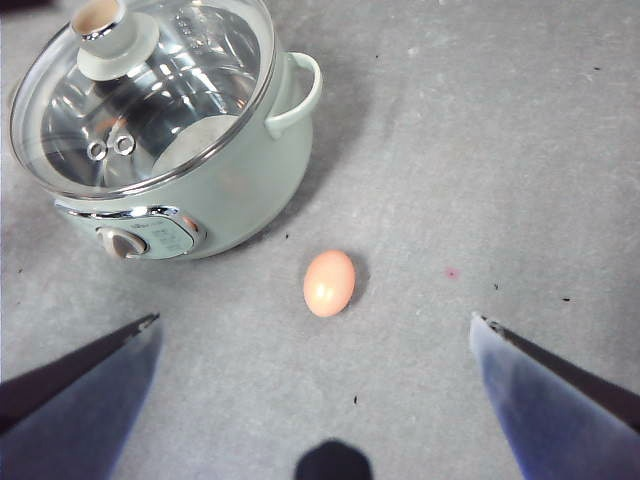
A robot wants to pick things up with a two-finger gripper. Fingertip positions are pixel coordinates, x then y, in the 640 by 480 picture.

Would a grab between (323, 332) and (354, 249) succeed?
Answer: Yes

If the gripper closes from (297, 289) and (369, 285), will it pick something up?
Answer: Yes

